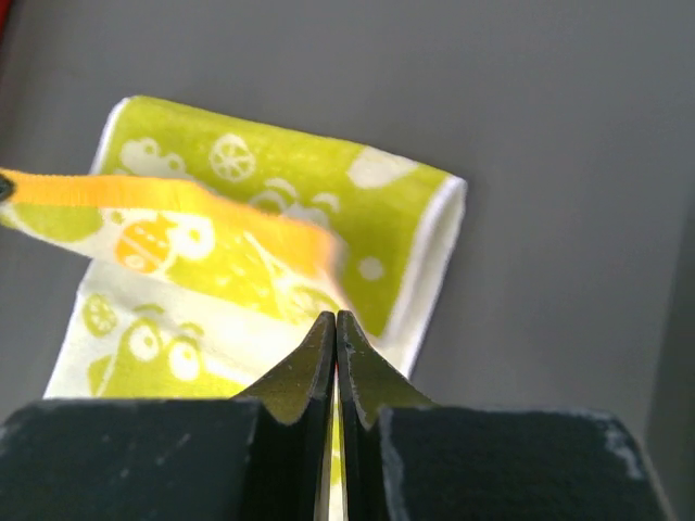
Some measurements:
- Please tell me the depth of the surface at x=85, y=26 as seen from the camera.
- 358 millimetres
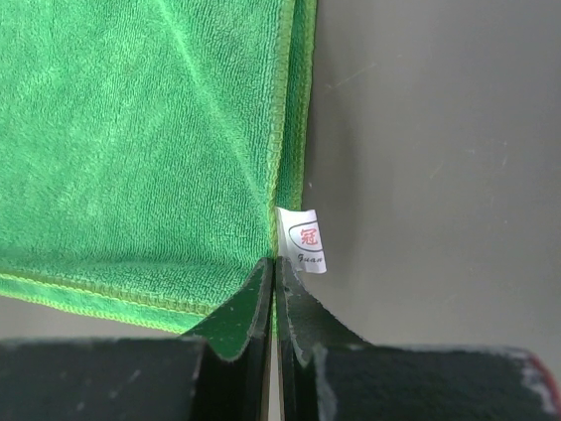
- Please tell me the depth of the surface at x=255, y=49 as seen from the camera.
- 163 millimetres
